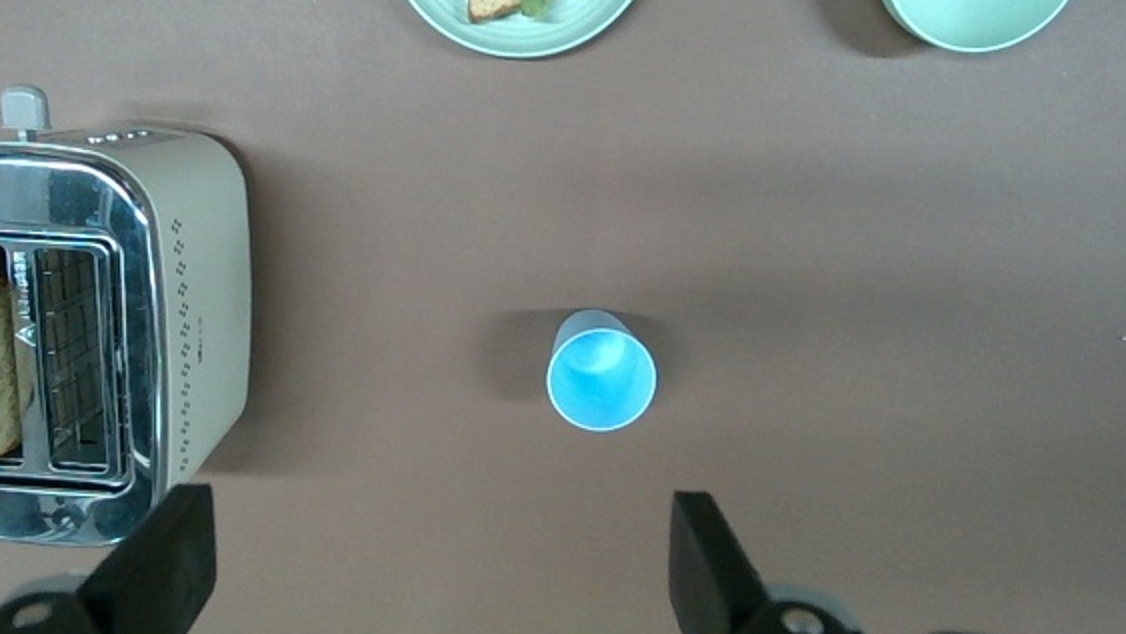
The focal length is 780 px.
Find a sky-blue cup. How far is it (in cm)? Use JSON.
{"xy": [599, 367], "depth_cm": 60.9}
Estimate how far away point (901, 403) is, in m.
0.636
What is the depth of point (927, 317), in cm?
62.1
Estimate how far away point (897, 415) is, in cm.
63.8
